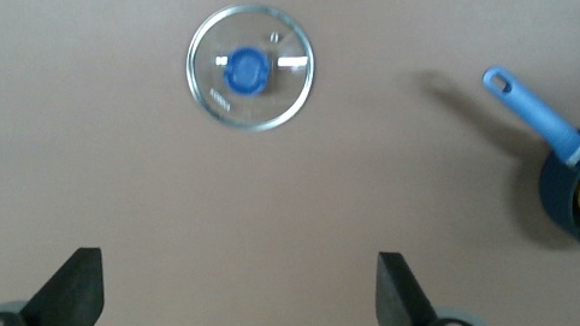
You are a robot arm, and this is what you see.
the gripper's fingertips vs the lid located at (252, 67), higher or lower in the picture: Lower.
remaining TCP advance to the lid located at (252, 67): 17.0 inches.
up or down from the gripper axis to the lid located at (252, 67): Up.
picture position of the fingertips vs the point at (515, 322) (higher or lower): Higher.
